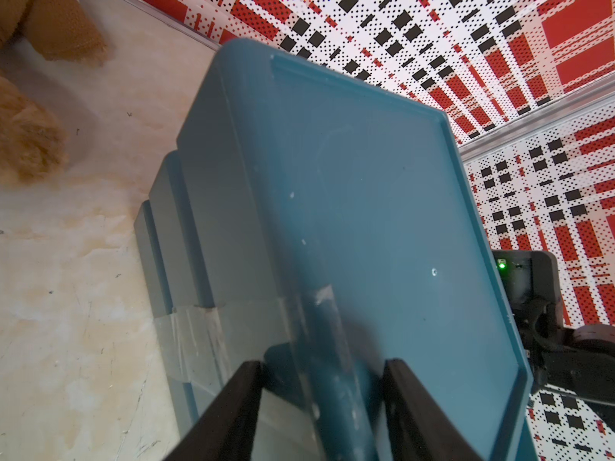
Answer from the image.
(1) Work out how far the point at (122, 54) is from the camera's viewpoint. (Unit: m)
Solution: 0.28 m
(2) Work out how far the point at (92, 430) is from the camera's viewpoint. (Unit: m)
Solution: 0.20 m
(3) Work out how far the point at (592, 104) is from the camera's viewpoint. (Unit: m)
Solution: 0.49 m
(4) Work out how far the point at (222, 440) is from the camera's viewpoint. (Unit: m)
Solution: 0.06 m
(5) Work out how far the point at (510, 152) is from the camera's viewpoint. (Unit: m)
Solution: 0.60 m
